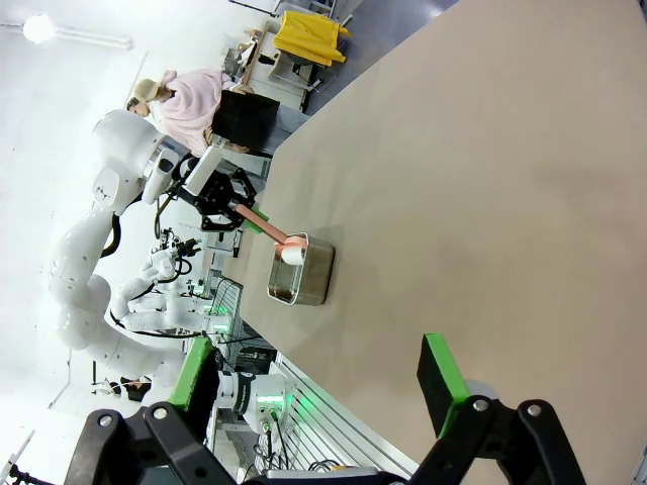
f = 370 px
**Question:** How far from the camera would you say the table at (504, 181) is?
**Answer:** About 12.6 inches

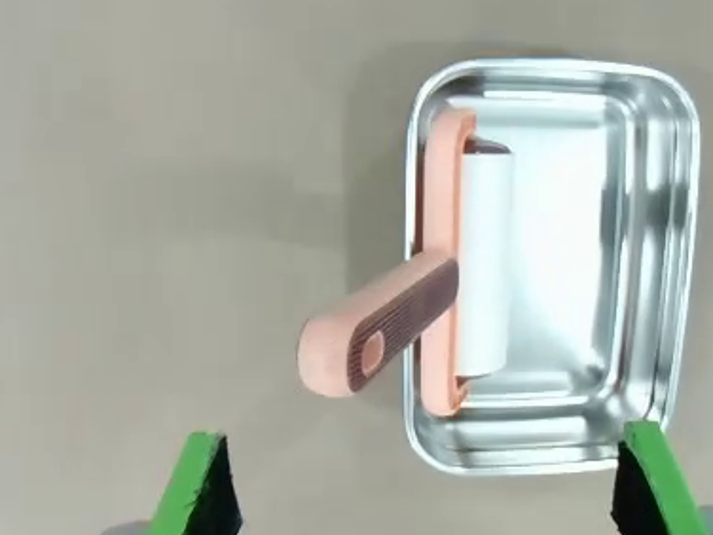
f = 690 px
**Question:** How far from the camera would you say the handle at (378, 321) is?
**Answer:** About 7.6 inches

